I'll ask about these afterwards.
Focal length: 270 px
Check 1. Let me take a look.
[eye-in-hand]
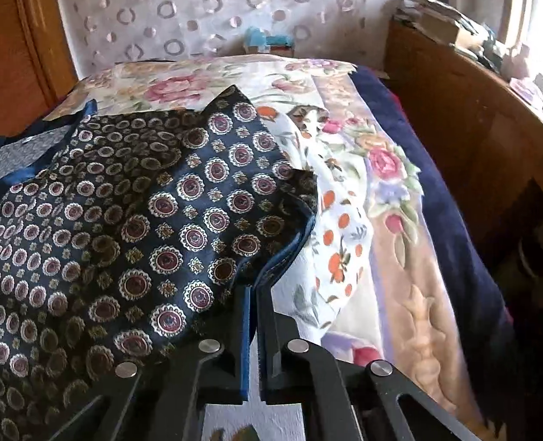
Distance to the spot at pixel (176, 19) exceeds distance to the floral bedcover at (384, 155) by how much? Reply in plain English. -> 779 mm.
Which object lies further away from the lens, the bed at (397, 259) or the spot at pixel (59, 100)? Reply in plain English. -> The spot at pixel (59, 100) is the more distant one.
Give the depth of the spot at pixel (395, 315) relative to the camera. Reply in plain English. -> Looks like 413 mm.
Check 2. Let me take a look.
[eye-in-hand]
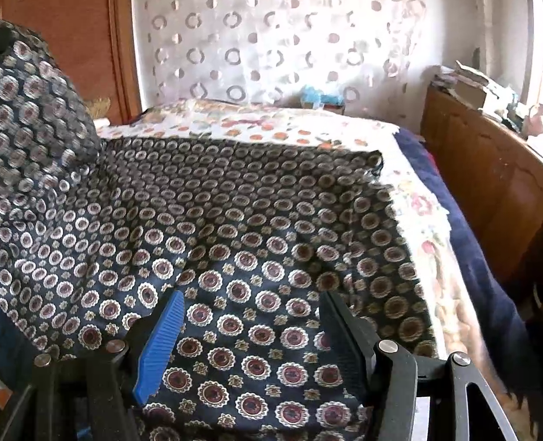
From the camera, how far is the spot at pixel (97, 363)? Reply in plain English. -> 58 mm, roughly.
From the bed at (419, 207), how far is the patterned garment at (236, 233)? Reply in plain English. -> Somewhere around 772 mm.
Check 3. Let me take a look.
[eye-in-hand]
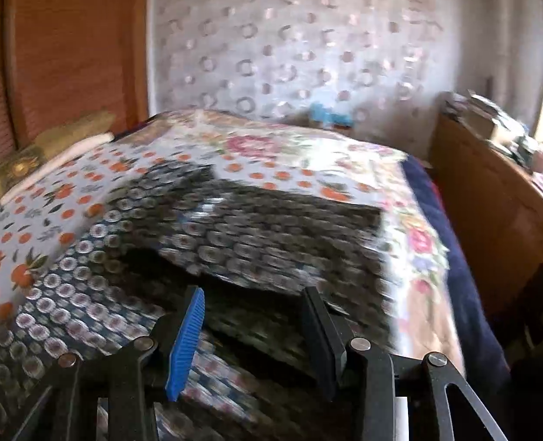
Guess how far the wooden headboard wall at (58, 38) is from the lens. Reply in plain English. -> Looks like 598 mm.
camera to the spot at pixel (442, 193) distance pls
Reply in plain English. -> Roughly 1710 mm from the viewpoint.
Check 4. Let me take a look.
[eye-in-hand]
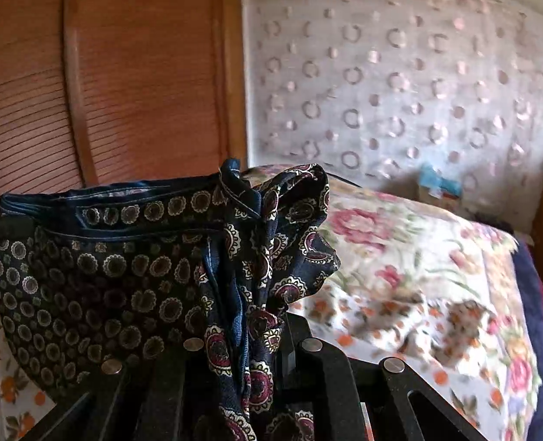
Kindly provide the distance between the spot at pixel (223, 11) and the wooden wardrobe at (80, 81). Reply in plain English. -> Around 790 mm.
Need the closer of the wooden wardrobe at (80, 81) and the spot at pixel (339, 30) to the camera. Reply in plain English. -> Closer: the wooden wardrobe at (80, 81)
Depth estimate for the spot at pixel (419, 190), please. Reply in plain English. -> The spot at pixel (419, 190) sits about 1609 mm away.
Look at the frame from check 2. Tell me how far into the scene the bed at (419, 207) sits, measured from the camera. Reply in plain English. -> Approximately 794 mm.
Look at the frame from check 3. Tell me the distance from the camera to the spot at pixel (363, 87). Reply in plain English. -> Its depth is about 1862 mm.
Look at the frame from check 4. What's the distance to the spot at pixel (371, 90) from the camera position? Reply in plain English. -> 1664 mm, roughly.
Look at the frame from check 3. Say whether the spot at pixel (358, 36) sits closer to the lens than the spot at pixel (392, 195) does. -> no
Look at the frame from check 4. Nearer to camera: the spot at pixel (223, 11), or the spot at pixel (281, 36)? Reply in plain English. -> the spot at pixel (223, 11)
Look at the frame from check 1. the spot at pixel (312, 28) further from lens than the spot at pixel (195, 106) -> yes
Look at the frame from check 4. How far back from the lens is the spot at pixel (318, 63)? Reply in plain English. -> The camera is 1757 mm from the spot at pixel (318, 63).
